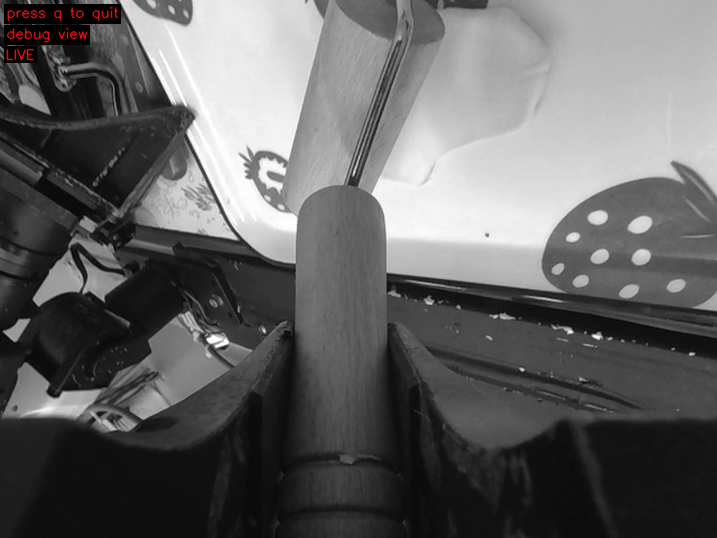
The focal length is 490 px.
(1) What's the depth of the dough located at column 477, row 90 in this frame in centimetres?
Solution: 20.8 centimetres
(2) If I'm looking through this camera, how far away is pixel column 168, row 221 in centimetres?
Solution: 45.4 centimetres
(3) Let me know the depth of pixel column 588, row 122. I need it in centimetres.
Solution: 19.5 centimetres
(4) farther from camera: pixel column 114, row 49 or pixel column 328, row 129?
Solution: Pixel column 114, row 49
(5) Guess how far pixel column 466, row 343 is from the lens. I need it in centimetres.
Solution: 31.6 centimetres
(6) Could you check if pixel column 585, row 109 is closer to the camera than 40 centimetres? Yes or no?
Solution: Yes
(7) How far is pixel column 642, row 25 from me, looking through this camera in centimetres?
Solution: 16.6 centimetres
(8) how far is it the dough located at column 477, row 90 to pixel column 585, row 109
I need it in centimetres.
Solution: 4.3 centimetres
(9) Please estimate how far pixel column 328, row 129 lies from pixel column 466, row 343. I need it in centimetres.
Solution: 18.8 centimetres
